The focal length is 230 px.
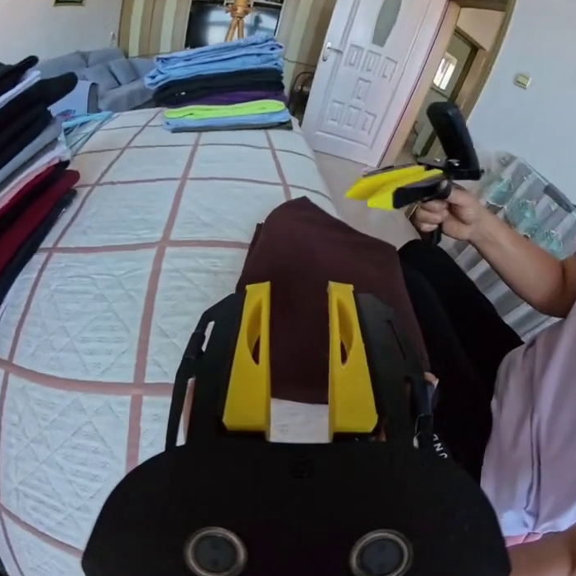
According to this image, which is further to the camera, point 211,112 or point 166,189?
point 211,112

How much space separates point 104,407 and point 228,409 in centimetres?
21.9

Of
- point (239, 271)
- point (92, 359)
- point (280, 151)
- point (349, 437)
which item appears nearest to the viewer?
point (349, 437)

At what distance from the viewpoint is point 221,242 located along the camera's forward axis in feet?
1.099

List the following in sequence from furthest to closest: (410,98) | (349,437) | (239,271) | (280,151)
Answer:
(410,98), (280,151), (239,271), (349,437)

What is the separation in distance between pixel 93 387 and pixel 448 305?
59.7 cm

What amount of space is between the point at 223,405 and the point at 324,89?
263.6cm

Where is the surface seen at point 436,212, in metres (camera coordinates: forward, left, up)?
(0.264, -0.199, 0.102)

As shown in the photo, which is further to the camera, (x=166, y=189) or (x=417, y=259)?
(x=417, y=259)

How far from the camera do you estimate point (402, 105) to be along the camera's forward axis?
5.946 ft

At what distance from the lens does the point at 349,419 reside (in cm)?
6.2

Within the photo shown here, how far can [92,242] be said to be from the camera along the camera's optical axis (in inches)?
11.42

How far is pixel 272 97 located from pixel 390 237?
4.480ft

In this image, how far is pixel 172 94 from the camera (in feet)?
1.606

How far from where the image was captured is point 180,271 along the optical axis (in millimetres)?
290

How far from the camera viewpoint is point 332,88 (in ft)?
5.732

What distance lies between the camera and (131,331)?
22.9cm

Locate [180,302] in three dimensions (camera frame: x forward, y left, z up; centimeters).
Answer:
(26.4, 13.1, -1.7)

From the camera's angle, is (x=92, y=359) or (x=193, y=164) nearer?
(x=92, y=359)

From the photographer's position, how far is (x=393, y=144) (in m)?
2.223

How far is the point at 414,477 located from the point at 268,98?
34.43 inches

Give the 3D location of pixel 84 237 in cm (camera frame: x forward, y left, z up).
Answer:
(29.3, 34.2, 8.6)
